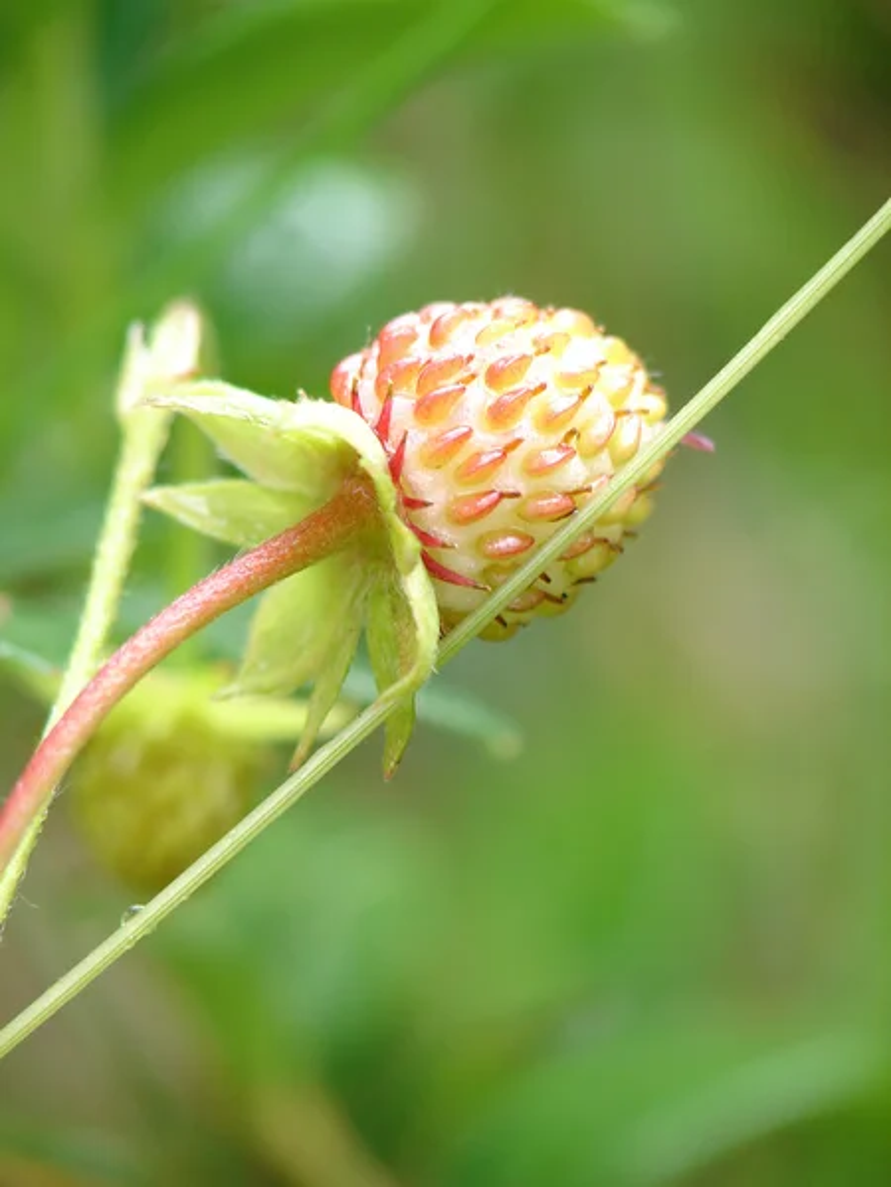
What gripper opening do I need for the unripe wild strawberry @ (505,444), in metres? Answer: Looks like 0.011 meters.
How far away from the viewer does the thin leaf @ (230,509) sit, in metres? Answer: Somewhere near 0.096 meters.
